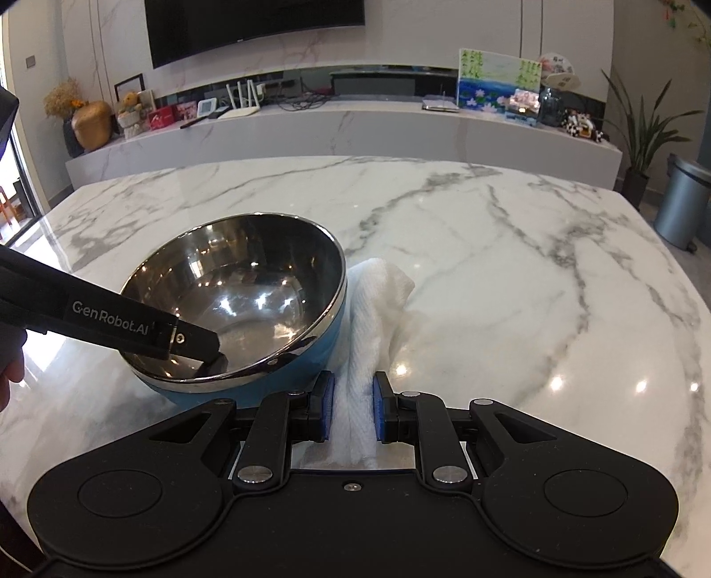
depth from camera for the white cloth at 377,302 ~6.4 in
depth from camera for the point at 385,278 ~6.7 in
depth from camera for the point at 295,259 ~7.9 in
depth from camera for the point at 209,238 ~7.7 in
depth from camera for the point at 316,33 ~46.4 in
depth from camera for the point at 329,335 ~5.5 in
